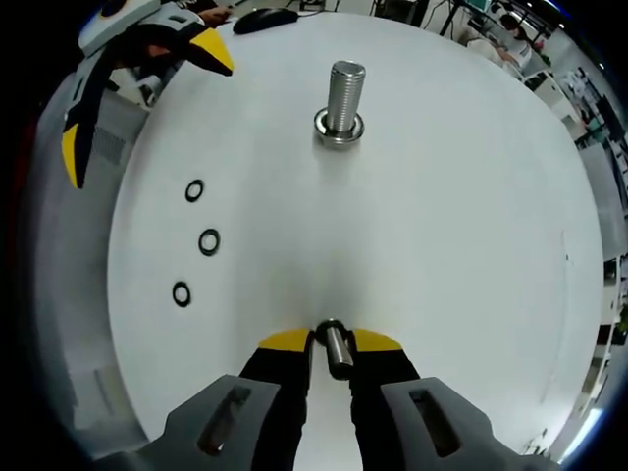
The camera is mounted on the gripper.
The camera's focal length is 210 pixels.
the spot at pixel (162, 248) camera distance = 129 mm
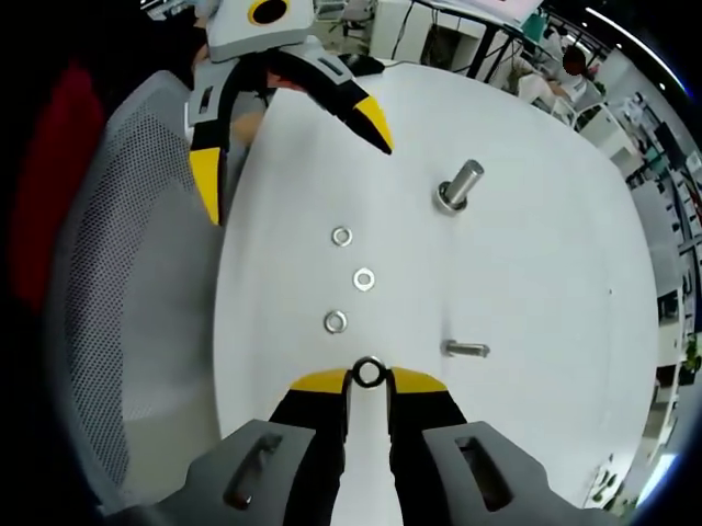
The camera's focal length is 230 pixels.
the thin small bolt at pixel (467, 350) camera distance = 153 mm
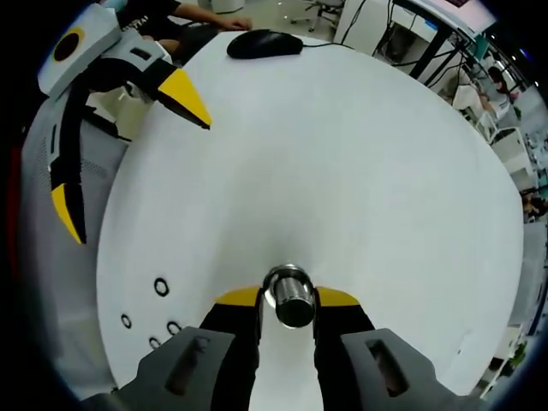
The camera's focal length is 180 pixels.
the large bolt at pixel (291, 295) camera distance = 82 mm
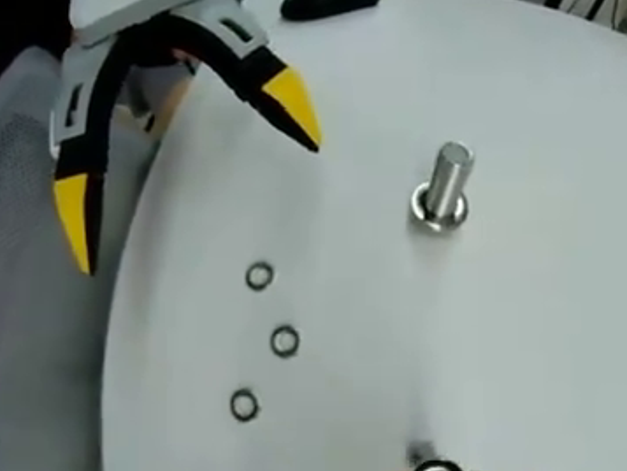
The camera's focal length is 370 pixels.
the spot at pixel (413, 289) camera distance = 218 mm
